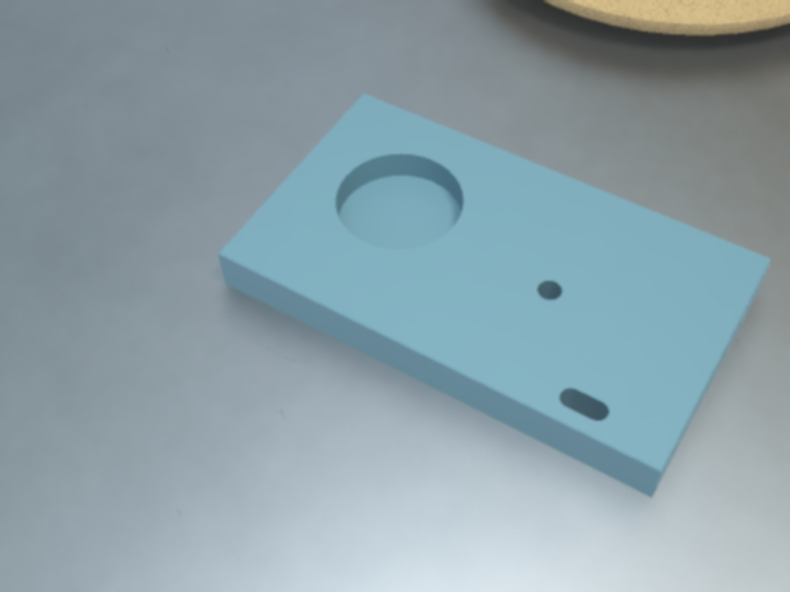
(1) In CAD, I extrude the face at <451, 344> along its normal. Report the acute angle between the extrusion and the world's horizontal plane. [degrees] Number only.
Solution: 90
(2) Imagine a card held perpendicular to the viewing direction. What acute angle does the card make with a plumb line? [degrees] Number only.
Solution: 53
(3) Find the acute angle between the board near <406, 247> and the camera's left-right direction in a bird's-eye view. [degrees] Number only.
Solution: 32
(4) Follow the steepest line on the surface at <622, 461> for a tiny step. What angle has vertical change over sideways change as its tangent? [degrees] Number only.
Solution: 89
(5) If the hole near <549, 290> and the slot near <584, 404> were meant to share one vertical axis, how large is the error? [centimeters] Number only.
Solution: 5
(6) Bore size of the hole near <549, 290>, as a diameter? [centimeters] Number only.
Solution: 1
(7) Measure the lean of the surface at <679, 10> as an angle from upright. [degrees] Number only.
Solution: 90
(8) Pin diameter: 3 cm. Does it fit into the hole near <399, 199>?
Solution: yes
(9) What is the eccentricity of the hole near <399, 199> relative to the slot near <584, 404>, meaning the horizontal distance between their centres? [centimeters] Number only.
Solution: 11
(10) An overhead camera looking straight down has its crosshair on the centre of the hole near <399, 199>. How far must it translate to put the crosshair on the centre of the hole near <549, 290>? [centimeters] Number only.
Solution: 7
